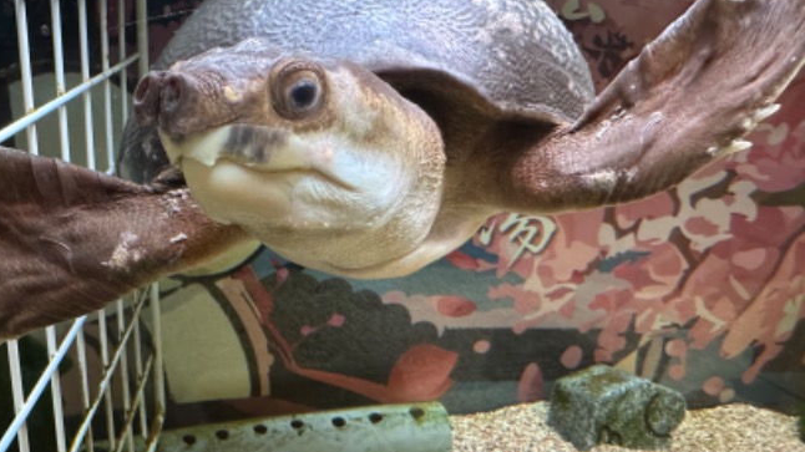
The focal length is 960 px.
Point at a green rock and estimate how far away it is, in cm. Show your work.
Pixel: (614, 410)
Edges: (551, 402), (683, 416)
Size in pixels = sqrt((683 - 551)^2 + (416 - 402)^2) = 133 px
Actual size ≈ 12.0 cm
Distance = focal length * actual size / size in pixels = 960 * 12.0 / 133 = 86.6 cm
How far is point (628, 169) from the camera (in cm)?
49.3
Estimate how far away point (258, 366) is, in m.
0.854
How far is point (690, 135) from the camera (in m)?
0.484
